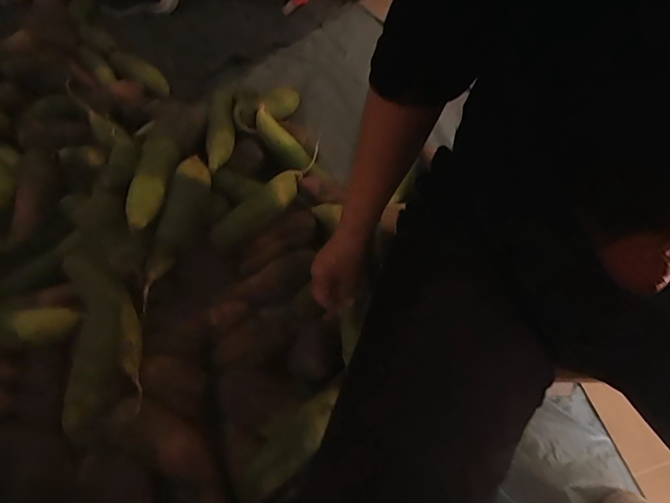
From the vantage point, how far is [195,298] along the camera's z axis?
2.253 ft

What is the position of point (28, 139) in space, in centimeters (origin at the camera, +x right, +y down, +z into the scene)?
(-66.5, -24.3, 88.5)

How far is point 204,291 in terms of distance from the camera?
0.693 meters

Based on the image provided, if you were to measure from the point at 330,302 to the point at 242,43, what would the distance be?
890 mm

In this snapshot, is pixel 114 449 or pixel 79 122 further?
pixel 79 122

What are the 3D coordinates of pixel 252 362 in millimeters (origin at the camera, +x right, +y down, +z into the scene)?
(-127, 171, 626)

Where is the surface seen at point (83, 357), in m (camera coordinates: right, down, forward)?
(-0.365, 0.154, 0.592)

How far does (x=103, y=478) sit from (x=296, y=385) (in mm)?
287

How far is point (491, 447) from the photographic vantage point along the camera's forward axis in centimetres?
51.4

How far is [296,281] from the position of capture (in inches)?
28.30

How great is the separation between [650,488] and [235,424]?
22.96 inches

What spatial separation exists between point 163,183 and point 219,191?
0.094 m

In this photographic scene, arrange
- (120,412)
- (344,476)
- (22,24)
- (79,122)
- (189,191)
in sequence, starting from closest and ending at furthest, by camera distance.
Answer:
(344,476) → (120,412) → (189,191) → (79,122) → (22,24)

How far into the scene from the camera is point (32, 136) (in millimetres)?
882

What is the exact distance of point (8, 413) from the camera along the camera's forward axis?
2.031 feet

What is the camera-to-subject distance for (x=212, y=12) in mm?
1030

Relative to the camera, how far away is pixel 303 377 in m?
0.612

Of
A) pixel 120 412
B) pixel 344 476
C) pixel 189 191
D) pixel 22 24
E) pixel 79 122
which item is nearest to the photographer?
pixel 344 476

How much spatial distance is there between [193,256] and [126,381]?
0.701 ft

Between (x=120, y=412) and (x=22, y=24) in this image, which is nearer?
(x=120, y=412)

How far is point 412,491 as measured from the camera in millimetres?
509

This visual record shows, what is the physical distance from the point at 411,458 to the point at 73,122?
92.7 centimetres

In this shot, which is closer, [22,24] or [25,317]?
[25,317]
